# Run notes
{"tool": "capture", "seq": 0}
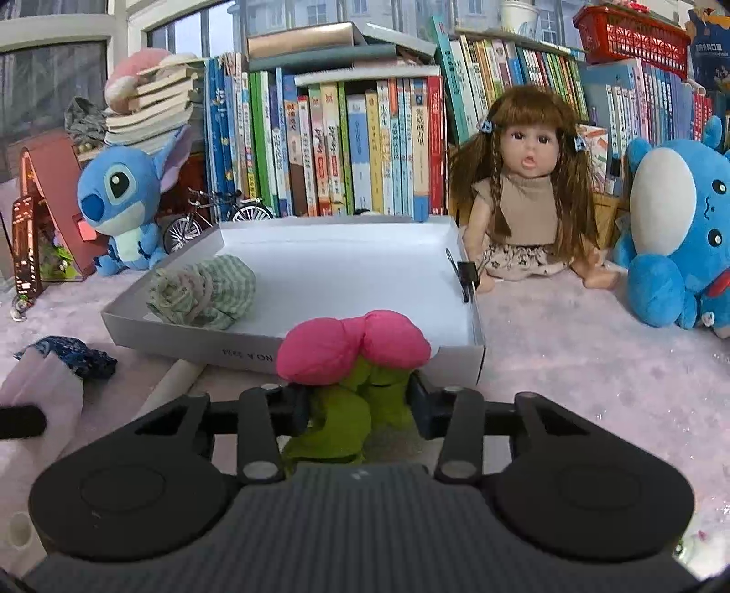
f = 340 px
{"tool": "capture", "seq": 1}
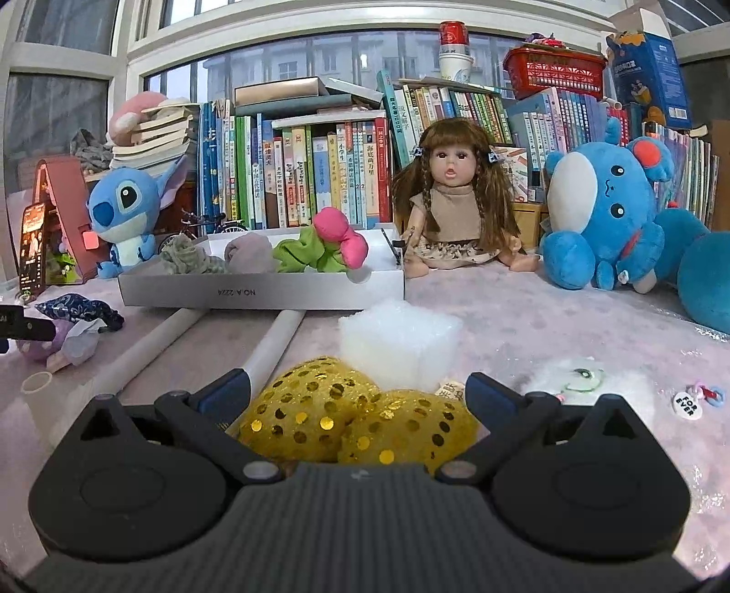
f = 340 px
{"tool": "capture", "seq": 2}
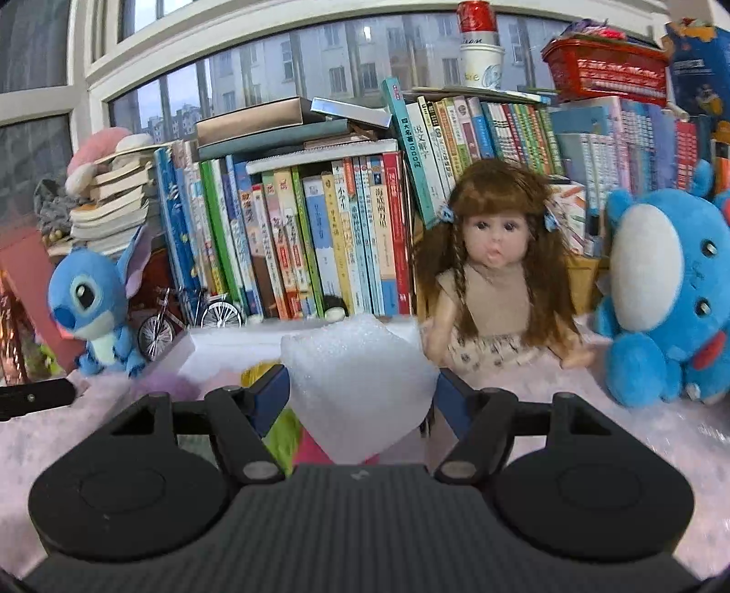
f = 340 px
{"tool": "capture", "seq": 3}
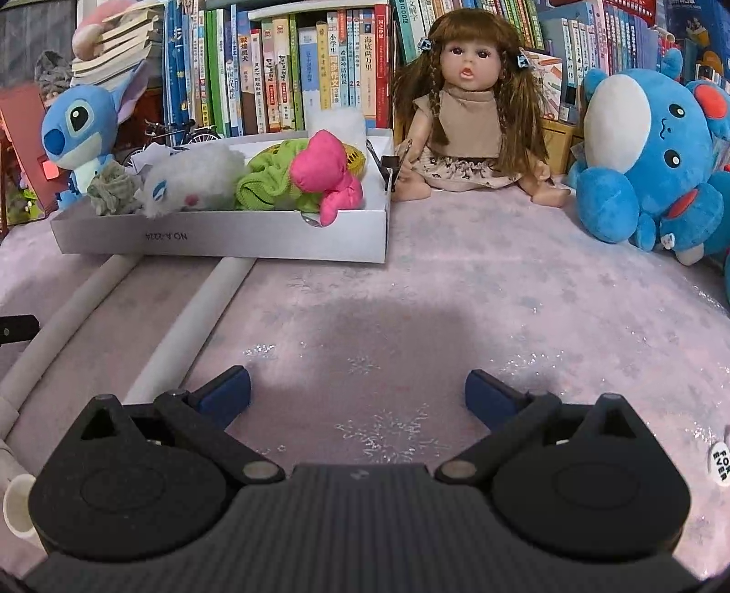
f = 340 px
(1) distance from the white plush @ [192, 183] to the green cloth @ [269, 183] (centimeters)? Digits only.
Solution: 5.0
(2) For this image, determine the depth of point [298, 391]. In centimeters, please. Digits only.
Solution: 15.2
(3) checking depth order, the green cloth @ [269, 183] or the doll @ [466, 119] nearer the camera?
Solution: green cloth
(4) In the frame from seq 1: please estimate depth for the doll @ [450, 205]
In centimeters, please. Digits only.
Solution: 46.1
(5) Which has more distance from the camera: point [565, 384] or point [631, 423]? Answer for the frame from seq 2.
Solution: point [565, 384]
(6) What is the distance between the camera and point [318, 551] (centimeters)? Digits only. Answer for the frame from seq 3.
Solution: 3.7
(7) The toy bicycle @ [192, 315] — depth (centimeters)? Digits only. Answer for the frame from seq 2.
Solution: 48.9
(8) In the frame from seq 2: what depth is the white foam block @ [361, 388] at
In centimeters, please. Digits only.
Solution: 12.8
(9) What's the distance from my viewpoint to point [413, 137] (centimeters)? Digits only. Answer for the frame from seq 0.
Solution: 44.0
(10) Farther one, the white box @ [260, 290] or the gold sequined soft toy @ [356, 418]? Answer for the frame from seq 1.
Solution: white box
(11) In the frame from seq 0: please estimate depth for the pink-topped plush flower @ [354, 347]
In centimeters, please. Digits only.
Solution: 11.8
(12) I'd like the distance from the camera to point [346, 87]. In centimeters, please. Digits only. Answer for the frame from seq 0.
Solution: 42.4
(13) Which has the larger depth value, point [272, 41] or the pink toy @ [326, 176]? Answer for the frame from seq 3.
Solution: point [272, 41]
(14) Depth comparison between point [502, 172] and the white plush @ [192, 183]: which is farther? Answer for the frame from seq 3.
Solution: point [502, 172]
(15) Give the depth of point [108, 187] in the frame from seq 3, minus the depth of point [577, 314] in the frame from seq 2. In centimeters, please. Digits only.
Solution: -21.0
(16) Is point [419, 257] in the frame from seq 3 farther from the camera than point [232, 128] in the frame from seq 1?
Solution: No.
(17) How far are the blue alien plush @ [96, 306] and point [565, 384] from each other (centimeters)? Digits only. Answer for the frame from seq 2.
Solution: 56.4
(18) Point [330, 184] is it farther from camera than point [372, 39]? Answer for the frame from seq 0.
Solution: Yes.
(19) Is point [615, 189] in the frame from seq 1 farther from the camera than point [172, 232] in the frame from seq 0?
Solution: No.
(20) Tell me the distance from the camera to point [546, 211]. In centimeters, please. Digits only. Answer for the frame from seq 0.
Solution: 33.8
